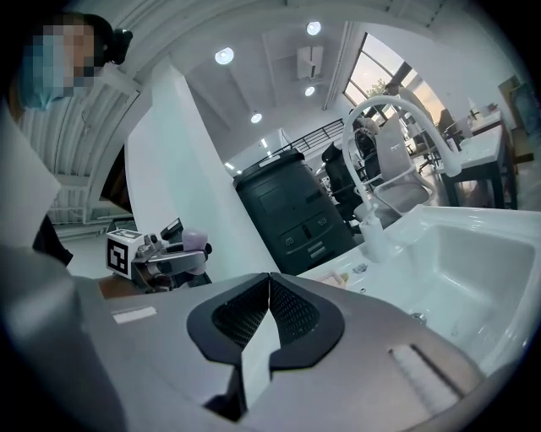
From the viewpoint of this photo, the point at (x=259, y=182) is 29.2 inches away.
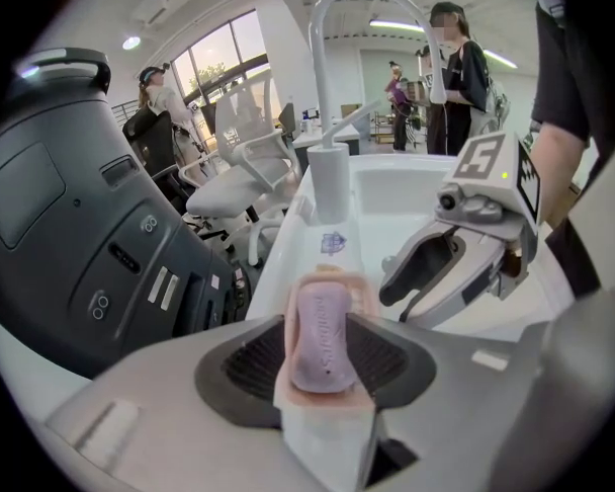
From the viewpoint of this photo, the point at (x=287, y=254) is 7.5 inches away.
